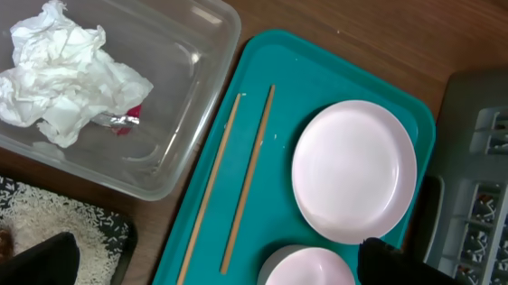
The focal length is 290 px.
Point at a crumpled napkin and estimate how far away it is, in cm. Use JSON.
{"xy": [65, 72], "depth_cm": 27.0}
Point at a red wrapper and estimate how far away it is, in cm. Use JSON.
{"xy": [130, 113], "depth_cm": 29.2}
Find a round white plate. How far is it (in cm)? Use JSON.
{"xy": [354, 170], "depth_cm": 39.4}
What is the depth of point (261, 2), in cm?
37.3
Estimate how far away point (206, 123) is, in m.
0.356
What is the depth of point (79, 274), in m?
0.312
